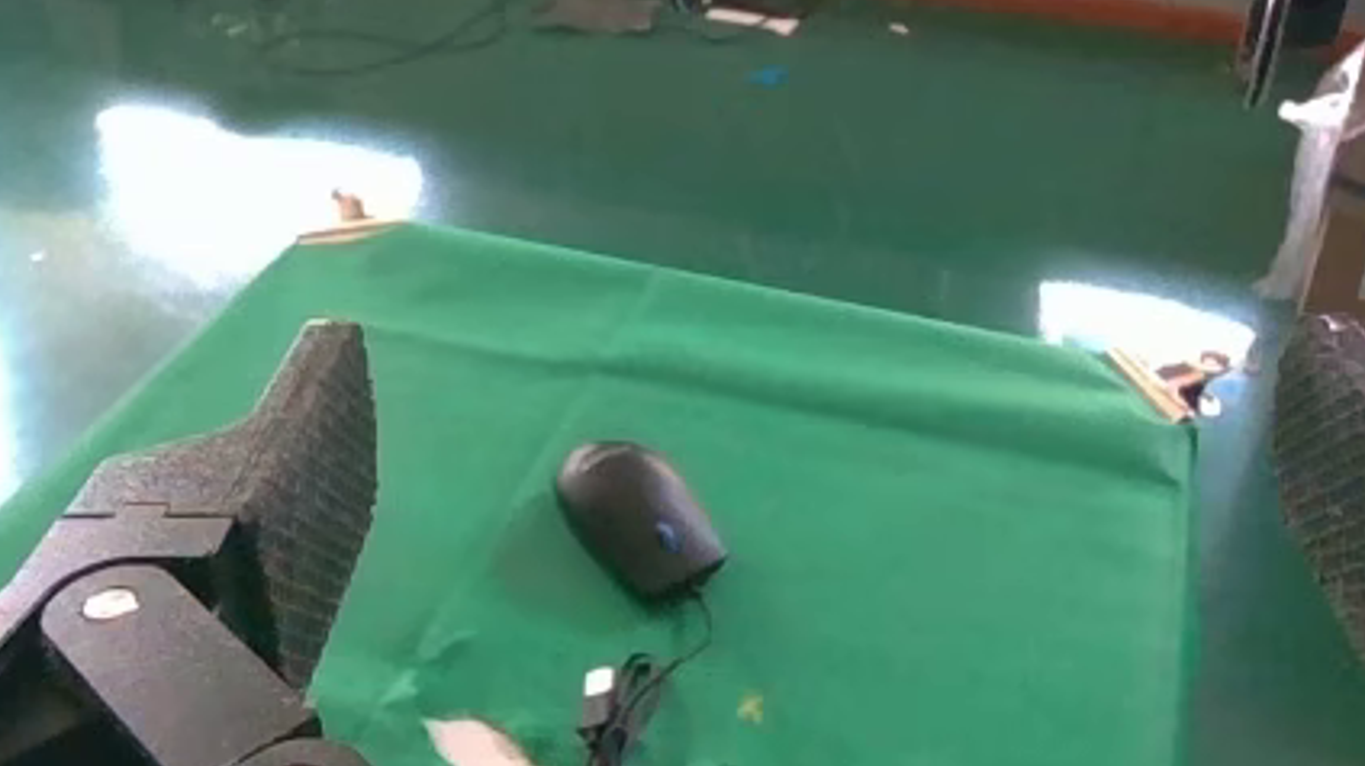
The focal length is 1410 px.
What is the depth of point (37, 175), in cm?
224.5
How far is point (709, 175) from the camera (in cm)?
231.8
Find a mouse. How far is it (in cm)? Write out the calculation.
Pixel: (632, 516)
Endpoints: (572, 451), (704, 583)
Span in the image = sqrt((704 - 572)^2 + (583 - 451)^2) = 187 px
True span ≈ 9.3 cm
Distance from the camera = focal length * true span / span in the image = 1410 * 9.3 / 187 = 70.1 cm
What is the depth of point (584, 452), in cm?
69.2
